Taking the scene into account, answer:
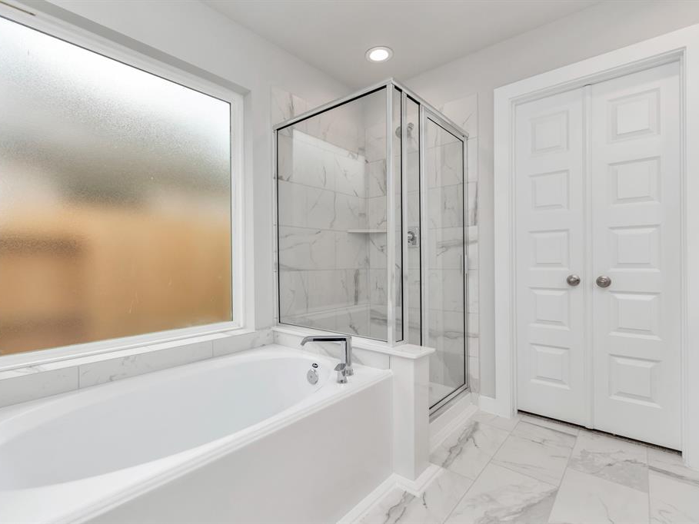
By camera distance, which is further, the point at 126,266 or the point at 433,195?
the point at 433,195

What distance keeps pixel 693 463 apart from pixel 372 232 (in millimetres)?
1949

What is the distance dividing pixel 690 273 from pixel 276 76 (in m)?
2.58

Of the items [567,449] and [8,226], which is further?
[567,449]

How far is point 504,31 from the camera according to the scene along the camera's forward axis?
7.57 feet

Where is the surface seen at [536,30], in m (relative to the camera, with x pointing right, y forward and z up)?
(1.17, 2.29, 1.46)

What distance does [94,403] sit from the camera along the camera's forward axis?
1372 mm

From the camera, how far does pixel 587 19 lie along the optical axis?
212 cm

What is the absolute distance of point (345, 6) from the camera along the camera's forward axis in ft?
6.63

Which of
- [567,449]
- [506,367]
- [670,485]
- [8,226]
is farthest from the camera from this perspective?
[506,367]

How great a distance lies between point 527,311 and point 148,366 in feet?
7.45

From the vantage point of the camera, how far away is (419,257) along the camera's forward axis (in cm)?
202

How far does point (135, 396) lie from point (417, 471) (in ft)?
4.33

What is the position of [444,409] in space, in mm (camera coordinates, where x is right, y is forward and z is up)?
(578, 2200, -907)

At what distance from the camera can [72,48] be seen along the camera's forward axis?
5.20 feet

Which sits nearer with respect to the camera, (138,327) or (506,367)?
(138,327)

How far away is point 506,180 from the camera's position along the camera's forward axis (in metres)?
2.37

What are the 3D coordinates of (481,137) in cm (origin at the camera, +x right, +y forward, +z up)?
(91, 249, 86)

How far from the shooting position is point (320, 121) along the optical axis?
224 cm

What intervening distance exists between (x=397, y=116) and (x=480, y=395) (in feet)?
6.26

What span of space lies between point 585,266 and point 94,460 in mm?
2662

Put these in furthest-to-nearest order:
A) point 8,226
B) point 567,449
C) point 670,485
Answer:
1. point 567,449
2. point 670,485
3. point 8,226

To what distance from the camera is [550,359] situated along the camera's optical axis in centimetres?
231
